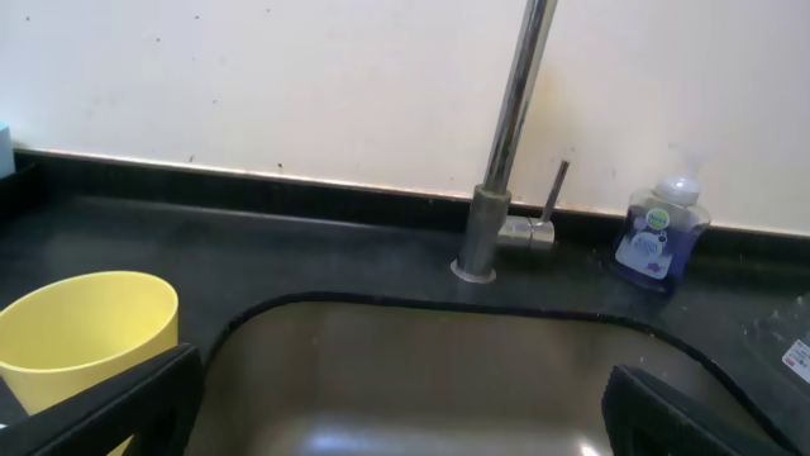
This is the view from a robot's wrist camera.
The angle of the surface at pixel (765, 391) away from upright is 90 deg.
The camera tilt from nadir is 61 deg.
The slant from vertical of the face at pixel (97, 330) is 18 deg.
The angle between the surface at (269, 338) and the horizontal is 75 deg.
